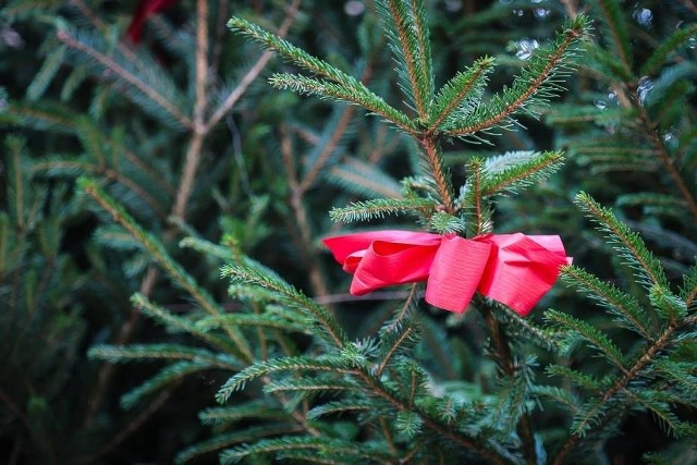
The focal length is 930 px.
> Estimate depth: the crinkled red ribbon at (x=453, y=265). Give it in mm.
666 millimeters
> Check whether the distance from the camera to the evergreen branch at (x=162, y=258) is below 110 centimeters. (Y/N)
Y
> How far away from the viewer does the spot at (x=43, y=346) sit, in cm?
100.2 centimeters
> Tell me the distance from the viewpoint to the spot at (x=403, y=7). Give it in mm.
676 millimeters
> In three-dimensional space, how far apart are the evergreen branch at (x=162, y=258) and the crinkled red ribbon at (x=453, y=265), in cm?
32.0 centimeters
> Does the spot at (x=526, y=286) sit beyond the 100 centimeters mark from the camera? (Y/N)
N
